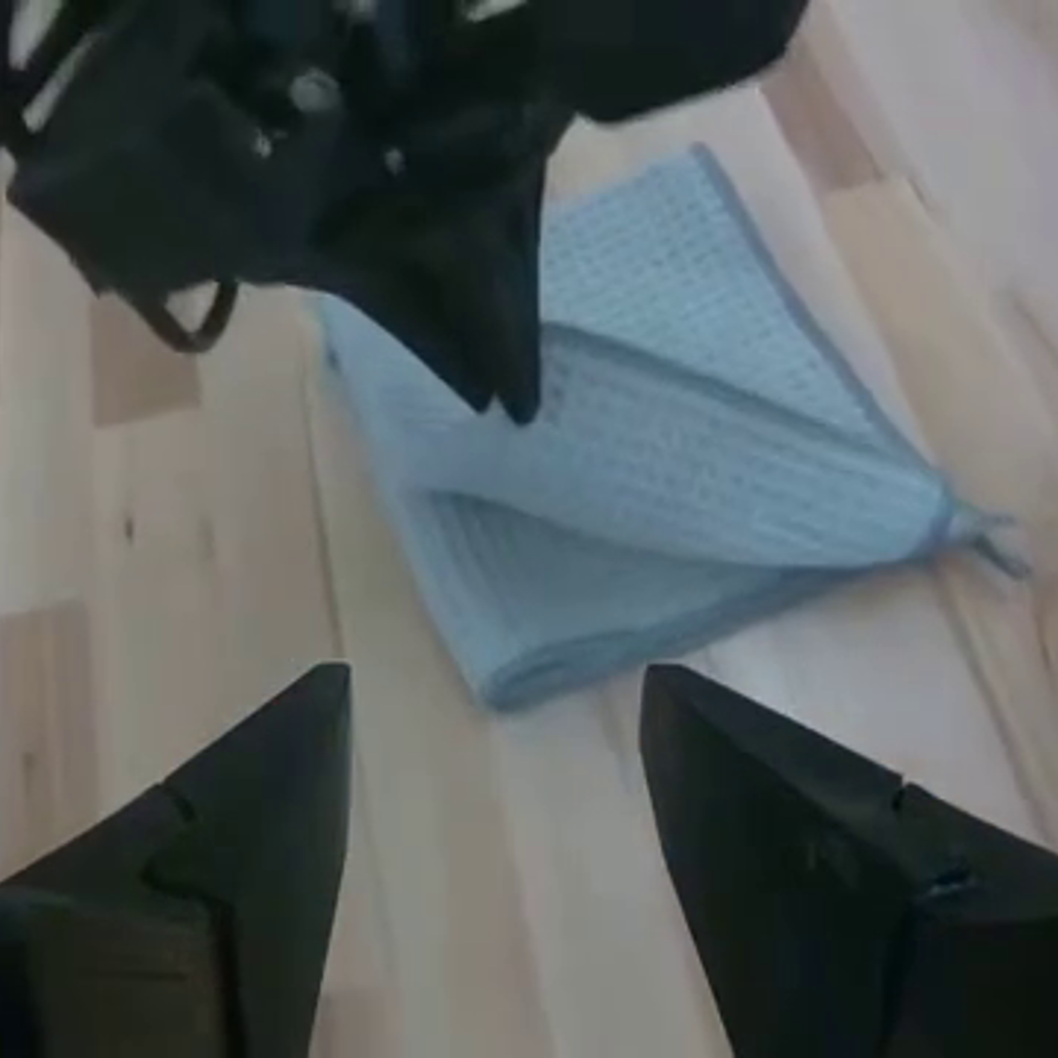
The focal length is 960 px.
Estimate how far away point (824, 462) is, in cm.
28.6
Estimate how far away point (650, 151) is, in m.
0.41
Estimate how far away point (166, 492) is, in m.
0.38
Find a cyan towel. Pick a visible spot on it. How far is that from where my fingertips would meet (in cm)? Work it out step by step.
Where the fingertips would meet: pixel (500, 697), depth ≈ 10.9 cm
Cyan towel: pixel (712, 483), depth ≈ 28.1 cm
Ahead = object depth − fingertip depth = 28.1 − 10.9 = 17.2 cm
Right of the fingertips ≈ 8.0 cm
Down from the fingertips ≈ -3.4 cm
Distance = √(ahead² + right² + down²) = √(17.2² + 8.0² + (-3.4)²) = 19.3 cm
